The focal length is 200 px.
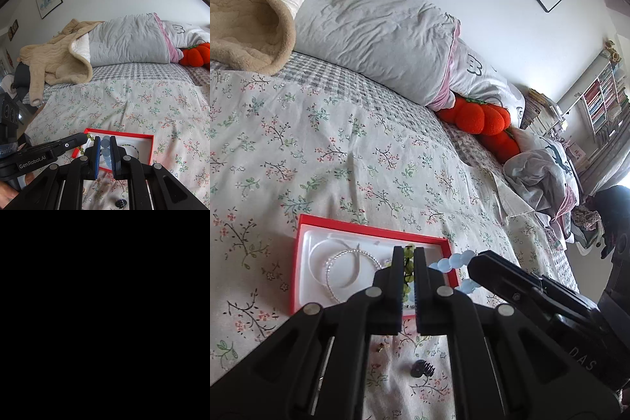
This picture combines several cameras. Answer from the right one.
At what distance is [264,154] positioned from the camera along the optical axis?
22.0cm

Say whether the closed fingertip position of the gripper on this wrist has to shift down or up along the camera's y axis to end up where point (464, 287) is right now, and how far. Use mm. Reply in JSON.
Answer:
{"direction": "down", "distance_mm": 31}

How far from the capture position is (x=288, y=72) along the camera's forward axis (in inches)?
10.79

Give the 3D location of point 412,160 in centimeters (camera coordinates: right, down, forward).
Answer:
(-1.7, -10.6, 41.5)

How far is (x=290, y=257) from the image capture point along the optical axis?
0.174 metres

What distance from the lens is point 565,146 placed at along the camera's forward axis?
1.492 metres

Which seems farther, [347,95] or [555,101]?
[555,101]

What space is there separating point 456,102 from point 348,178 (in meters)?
0.638

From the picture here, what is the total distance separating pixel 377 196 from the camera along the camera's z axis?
0.990 ft

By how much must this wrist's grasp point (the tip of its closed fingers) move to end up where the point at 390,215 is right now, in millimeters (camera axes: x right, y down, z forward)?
(-35, -23, 160)

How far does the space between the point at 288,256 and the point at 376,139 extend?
0.903 feet

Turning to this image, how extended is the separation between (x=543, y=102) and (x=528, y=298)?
4.514 ft

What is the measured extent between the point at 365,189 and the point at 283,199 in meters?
0.128

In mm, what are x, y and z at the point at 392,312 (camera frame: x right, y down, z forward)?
(-10, 41, 71)

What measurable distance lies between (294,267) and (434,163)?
1.255ft

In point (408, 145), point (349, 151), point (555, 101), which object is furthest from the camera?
point (555, 101)

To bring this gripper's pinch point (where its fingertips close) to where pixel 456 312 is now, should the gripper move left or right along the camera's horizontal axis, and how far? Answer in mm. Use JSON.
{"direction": "right", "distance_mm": 23}

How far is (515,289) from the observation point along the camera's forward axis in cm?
10.2

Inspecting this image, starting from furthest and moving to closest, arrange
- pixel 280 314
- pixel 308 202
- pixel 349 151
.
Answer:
pixel 349 151
pixel 308 202
pixel 280 314

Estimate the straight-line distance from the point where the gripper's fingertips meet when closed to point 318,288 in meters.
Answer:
0.092

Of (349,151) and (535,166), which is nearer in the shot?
(349,151)

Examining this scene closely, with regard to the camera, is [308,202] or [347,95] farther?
[347,95]

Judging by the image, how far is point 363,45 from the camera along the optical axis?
417 mm

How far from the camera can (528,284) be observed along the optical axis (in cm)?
10.0

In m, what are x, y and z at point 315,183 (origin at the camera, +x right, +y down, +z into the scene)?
(-0.145, -0.036, 0.249)

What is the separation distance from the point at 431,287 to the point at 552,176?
0.773 m

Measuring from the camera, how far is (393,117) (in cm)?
43.1
